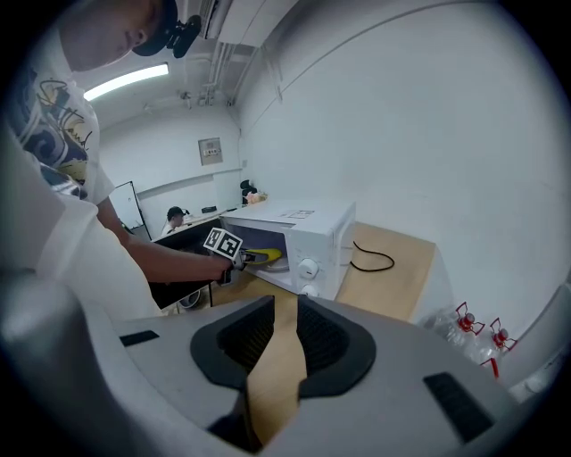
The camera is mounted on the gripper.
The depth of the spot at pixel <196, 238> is 43.1 centimetres.
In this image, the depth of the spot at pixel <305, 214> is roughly 34.1 centimetres.
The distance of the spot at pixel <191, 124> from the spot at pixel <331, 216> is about 323.3 centimetres.
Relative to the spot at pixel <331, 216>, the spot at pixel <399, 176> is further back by 29.9 centimetres.
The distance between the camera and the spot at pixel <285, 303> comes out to 38.2 centimetres.
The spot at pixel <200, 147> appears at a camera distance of 215.7 centimetres.
